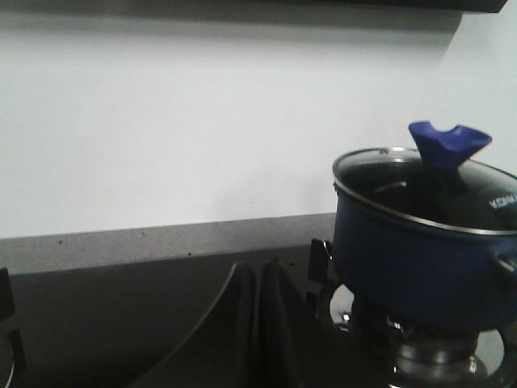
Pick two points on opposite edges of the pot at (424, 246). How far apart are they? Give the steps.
Real size ~ 15.6 cm
Edge pixels: (424, 121), (424, 324)
Size in pixels = 324 - 121 = 203 px
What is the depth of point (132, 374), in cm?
32.0
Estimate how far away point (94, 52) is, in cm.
46.1
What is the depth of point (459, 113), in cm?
63.3
